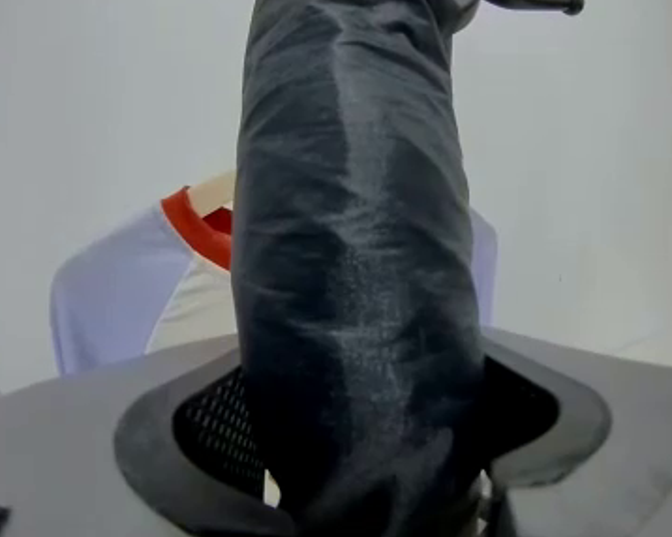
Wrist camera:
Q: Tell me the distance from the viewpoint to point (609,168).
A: 47 centimetres
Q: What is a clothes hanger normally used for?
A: It is used for hanging up clothes so they keep their shape and stay neat.
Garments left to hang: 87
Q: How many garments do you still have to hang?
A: I still have 87 garments to hang.
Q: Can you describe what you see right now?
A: A large dark, wrinkled object fills the middle of my view, with a hanging shirt with lavender sleeves and a red collar behind it against a pale wall.
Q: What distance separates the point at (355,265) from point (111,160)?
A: 56 centimetres
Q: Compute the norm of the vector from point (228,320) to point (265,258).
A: 17 centimetres
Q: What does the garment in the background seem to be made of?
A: Some kind of fabric
